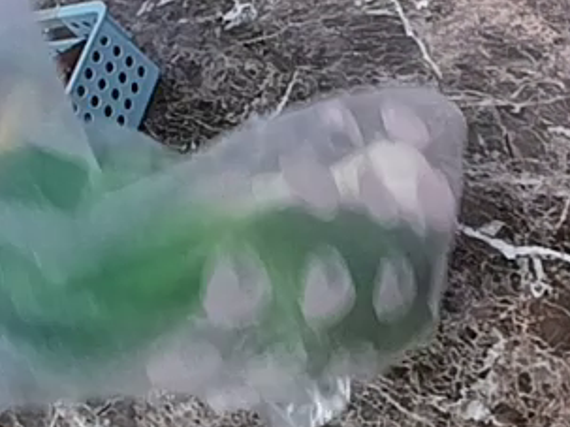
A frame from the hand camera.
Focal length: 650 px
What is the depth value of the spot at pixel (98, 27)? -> roughly 445 mm
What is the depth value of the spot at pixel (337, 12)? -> roughly 449 mm
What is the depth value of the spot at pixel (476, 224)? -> roughly 343 mm
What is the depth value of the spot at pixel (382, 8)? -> roughly 432 mm
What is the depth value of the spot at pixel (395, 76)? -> roughly 405 mm
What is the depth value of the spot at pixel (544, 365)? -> roughly 296 mm
